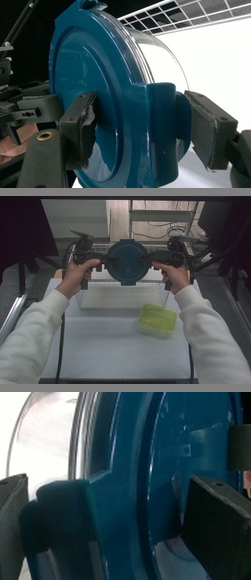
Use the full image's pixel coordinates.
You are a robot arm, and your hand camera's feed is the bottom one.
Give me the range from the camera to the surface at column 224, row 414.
about 181 mm
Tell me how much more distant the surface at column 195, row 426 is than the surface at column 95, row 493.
about 61 mm
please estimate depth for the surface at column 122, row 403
about 87 mm
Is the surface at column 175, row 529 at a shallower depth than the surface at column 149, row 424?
no
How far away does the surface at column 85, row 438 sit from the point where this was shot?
about 89 mm
